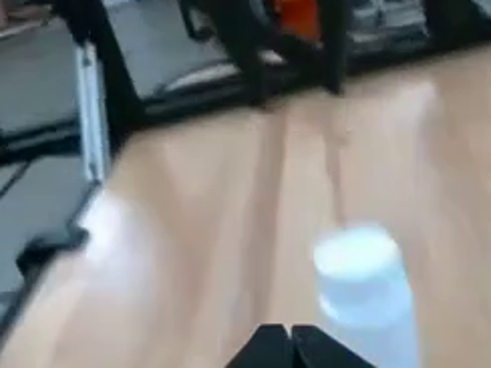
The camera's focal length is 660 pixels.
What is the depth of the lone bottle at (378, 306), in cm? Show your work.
True size ≈ 3.9 cm
Edges: (321, 312), (413, 303)
Size in pixels = √((413 - 321)² + (312 - 303)²) = 92 px
Distance = focal length · true size / size in pixels = 660 · 3.9 / 92 = 28.0 cm
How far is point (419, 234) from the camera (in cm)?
39.3
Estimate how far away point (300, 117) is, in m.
0.610
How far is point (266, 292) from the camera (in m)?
0.390
